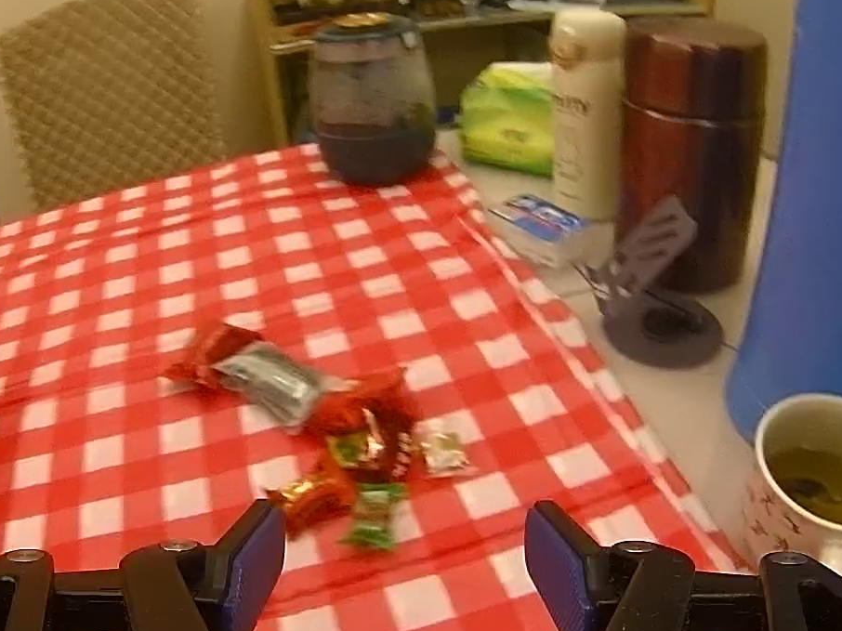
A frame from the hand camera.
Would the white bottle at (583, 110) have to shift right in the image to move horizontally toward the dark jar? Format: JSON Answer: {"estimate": "no"}
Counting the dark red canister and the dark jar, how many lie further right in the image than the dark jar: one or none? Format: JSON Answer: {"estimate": "one"}
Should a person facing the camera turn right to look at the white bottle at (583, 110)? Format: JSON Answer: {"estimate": "no"}
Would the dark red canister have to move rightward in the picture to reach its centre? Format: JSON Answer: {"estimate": "no"}
